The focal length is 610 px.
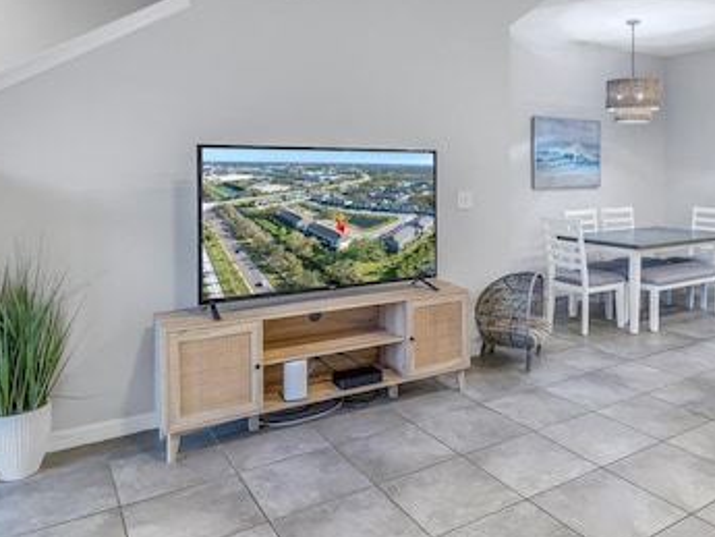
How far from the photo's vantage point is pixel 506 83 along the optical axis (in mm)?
4437

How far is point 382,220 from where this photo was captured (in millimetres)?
3728

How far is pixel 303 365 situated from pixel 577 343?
8.16 ft

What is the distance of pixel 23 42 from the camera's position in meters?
4.21

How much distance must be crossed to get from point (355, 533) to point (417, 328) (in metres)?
1.48

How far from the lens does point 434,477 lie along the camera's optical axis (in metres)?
2.85

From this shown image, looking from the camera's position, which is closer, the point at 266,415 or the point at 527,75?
the point at 266,415

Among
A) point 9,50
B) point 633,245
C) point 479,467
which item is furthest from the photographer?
point 633,245

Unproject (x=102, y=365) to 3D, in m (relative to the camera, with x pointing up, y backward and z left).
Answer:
(-0.50, -3.56, 1.29)

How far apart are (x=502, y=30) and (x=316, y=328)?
8.43 feet

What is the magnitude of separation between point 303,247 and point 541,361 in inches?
80.0

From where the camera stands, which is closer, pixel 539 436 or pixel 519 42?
pixel 539 436

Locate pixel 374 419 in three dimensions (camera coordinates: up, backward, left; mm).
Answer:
(-858, -3604, -121)

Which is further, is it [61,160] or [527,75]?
[527,75]

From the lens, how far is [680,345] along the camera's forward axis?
15.0 feet

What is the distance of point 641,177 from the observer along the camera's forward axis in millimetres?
6794

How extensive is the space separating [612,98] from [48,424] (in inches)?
185

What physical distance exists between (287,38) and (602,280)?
10.7 ft

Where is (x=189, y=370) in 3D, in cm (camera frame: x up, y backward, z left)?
(-49, -323, 78)

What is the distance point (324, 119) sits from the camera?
3.86 meters

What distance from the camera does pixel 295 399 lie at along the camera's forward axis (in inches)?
138

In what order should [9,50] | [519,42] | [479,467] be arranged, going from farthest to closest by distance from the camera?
[519,42] → [9,50] → [479,467]

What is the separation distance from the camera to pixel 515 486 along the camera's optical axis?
2.69 metres
